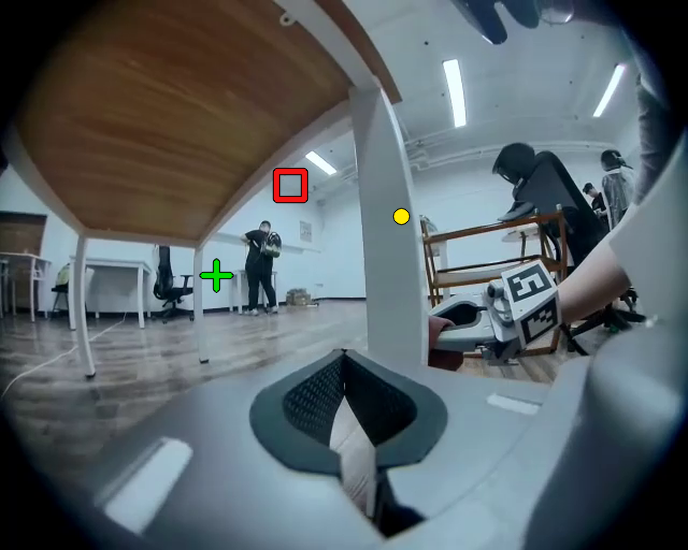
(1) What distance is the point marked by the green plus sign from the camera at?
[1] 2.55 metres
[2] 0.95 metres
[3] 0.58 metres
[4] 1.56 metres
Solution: 1
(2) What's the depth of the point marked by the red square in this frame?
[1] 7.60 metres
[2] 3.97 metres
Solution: 2
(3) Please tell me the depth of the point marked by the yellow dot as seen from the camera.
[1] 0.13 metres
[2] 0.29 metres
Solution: 1
